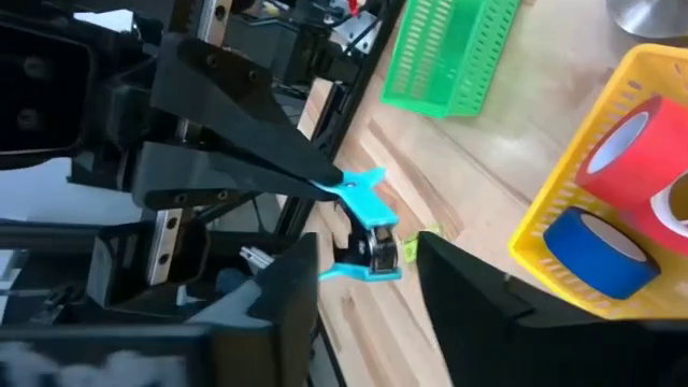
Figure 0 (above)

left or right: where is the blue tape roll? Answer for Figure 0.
right
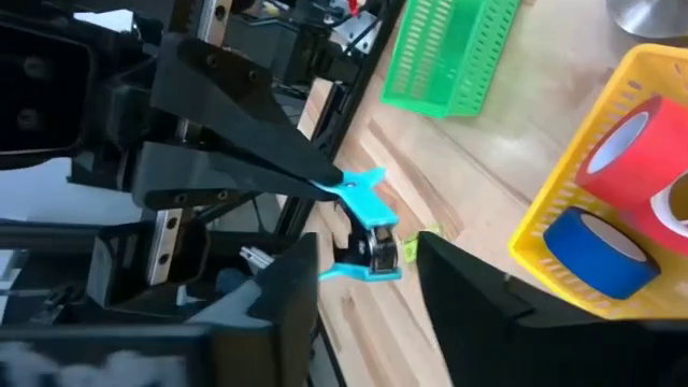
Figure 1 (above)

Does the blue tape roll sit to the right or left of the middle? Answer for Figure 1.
right
